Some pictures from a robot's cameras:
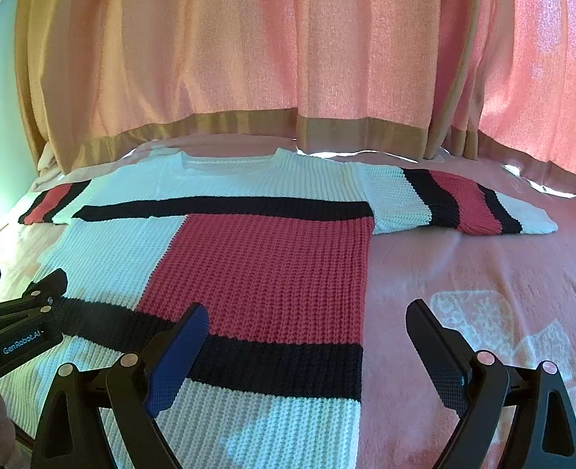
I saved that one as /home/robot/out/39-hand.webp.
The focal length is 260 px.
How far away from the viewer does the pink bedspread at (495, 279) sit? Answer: about 23.0 centimetres
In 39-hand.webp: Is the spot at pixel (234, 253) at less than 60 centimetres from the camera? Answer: yes
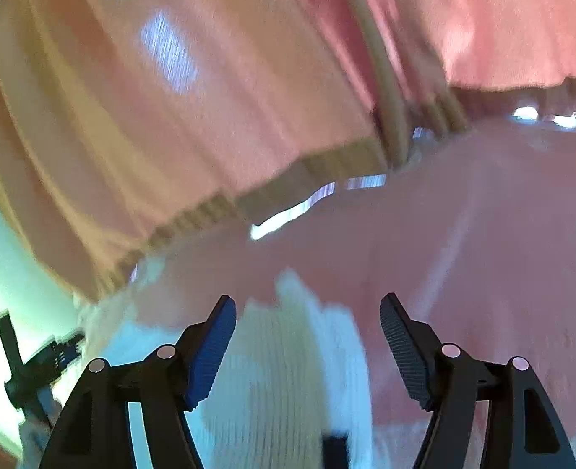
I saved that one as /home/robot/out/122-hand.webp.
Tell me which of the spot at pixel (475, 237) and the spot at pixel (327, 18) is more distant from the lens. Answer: the spot at pixel (327, 18)
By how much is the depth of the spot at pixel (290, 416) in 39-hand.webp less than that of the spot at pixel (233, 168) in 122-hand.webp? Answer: 24.8 centimetres
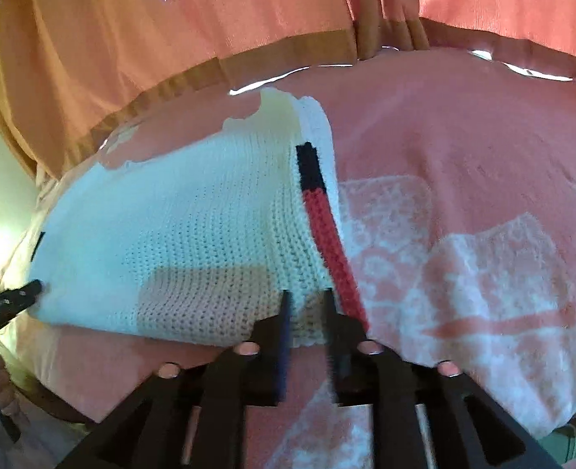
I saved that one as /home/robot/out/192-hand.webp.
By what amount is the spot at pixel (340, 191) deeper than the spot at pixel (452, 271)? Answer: about 7.2 centimetres
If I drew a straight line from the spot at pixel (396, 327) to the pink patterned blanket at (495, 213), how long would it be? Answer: about 11.6 centimetres
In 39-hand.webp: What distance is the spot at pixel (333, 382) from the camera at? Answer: about 15.9 centimetres
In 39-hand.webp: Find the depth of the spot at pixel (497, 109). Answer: about 41.2 centimetres
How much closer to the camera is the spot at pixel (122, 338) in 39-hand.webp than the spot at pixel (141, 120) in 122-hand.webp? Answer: 20.0 centimetres
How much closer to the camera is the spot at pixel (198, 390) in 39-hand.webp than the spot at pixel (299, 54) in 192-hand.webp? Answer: 26.5 centimetres
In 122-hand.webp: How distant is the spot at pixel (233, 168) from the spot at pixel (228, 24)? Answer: about 22.7 centimetres
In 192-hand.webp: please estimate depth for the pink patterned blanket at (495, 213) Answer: about 14.6 centimetres
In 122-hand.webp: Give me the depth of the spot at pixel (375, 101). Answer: about 32.7 centimetres
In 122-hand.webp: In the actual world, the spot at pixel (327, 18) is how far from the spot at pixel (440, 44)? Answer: about 19.4 centimetres
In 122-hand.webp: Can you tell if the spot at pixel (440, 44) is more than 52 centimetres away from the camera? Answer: no
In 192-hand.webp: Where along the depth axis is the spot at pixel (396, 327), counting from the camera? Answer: about 12.6 centimetres
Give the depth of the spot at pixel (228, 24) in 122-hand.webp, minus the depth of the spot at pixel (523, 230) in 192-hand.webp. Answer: 14.2 centimetres
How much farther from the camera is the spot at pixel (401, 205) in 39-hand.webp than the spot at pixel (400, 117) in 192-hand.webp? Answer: 6.8 centimetres
